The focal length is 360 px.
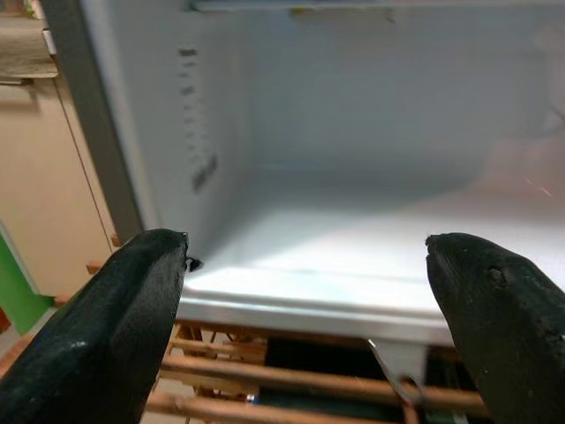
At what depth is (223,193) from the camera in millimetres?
349

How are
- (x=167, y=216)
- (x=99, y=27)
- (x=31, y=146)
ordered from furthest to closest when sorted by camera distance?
(x=31, y=146) > (x=167, y=216) > (x=99, y=27)

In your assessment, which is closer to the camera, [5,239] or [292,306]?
[292,306]

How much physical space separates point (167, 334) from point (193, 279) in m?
0.207

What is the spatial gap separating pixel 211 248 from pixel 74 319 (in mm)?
255

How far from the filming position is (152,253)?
0.257 feet

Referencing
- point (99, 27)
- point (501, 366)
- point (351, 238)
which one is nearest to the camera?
point (501, 366)

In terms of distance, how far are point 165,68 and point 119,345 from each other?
0.221 m

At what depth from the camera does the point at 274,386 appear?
0.883 feet

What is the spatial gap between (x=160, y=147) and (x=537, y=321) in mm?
231

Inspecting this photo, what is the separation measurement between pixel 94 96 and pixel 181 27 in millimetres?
94

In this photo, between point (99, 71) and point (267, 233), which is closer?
point (99, 71)

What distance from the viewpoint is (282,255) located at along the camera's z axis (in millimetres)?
311

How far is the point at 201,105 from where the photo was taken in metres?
0.294

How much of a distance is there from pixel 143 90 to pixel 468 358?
0.217 meters

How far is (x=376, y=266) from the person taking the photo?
0.990 ft

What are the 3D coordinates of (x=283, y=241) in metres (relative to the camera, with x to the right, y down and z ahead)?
(0.001, 0.031, 0.325)

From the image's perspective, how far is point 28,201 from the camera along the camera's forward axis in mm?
901

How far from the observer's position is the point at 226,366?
0.277m

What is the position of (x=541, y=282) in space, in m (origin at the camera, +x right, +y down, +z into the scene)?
(0.049, 0.014, 0.068)

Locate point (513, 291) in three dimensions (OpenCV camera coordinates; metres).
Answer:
(0.043, 0.016, 0.066)

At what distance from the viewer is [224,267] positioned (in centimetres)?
29.9
